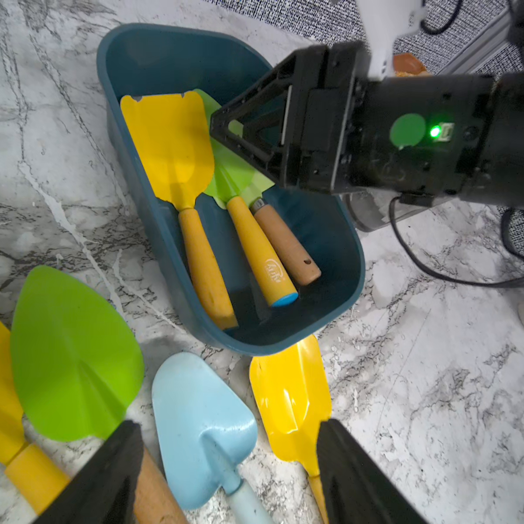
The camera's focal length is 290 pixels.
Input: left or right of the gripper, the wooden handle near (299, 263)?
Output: Right
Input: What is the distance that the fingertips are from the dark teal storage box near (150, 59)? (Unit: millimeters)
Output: 252 mm
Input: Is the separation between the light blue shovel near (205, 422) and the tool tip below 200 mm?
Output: Yes
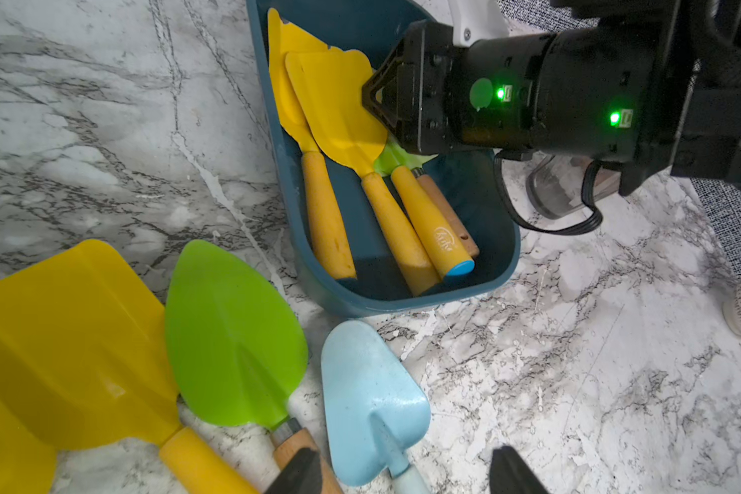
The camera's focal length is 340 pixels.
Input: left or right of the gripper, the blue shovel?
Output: Left
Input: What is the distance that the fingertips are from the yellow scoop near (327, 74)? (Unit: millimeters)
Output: 249 mm
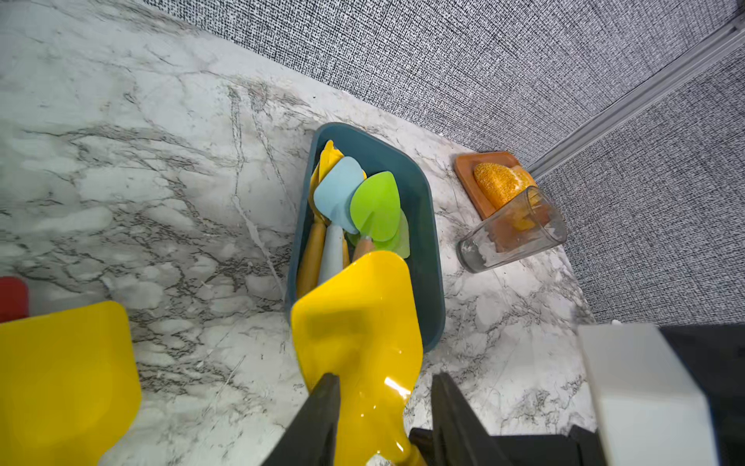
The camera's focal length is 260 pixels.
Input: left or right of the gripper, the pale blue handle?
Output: Left
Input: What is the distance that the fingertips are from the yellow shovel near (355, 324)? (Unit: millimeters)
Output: 35 mm
